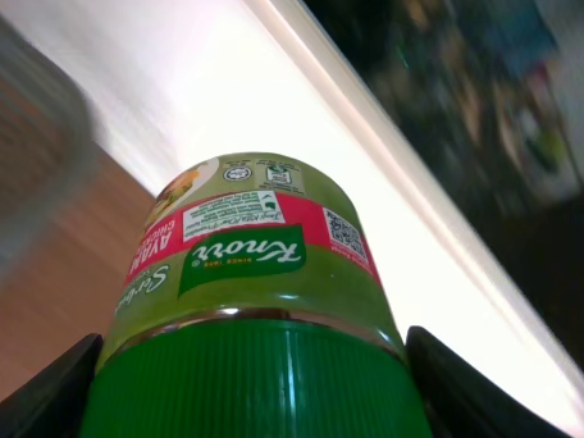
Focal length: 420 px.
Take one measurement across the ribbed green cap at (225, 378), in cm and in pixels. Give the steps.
Physical span: about 5.7 cm
Opposite edges: (96, 378), (409, 378)
Apparent span = 409 - 96 = 313 px
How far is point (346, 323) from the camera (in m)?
0.076
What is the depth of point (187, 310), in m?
0.074
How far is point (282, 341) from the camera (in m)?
0.069
